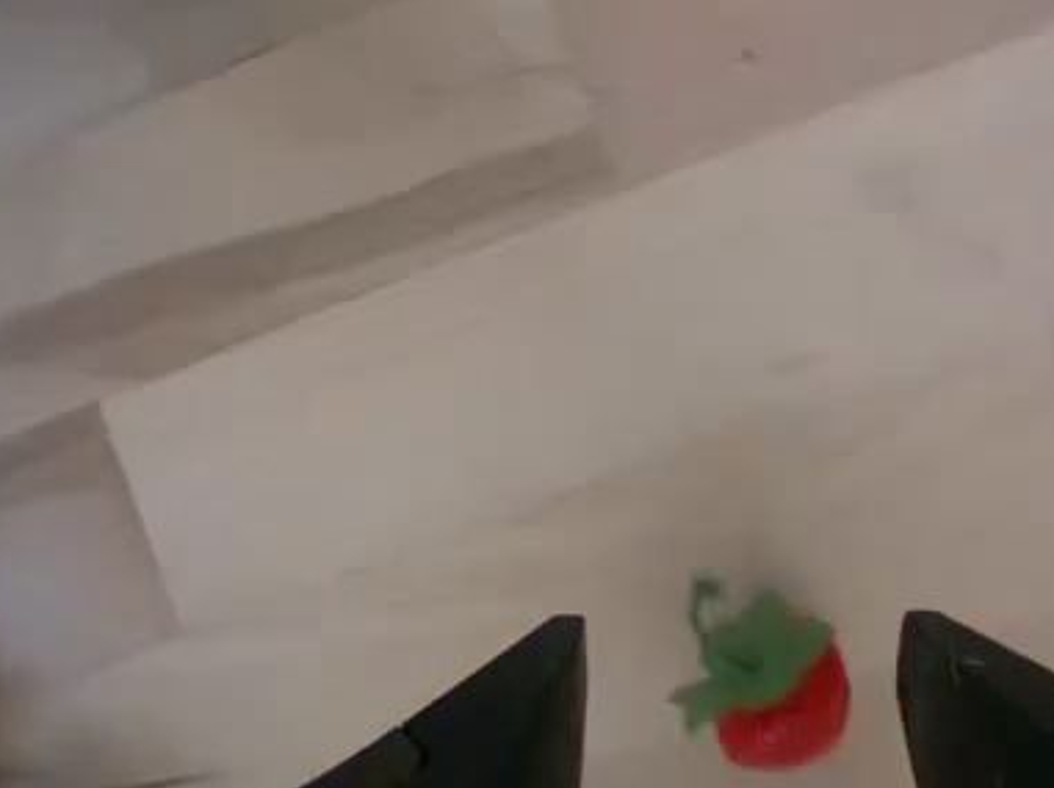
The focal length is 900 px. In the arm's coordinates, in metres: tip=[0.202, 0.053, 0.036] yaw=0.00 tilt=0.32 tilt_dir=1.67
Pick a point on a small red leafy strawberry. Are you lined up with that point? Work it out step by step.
Small red leafy strawberry: at (775, 695)
Spot straight below the gripper: (707, 602)
Offset right in the image ≈ 0.011 m
Offset up in the image ≈ -0.014 m
Image right, in the arm's axes = (cos(yaw), sin(yaw)) = (cos(0.00), sin(0.00)) = (1.000, 0.000)
Image up, in the arm's axes = (-sin(yaw), cos(yaw)) = (0.000, 1.000)
Move = offset right * image right + offset up * image up = 0.011 * (1.000, 0.000) + (-0.014) * (0.000, 1.000) = (0.011, -0.014) m
Goal = tip + move = (0.202, 0.053) + (0.011, -0.014) = (0.213, 0.039) m
Length of the move = sqrt(0.011^2 + (-0.014)^2) = 0.018 m
Lined up (within 0.02 m)? 0.018 < 0.02, so yes
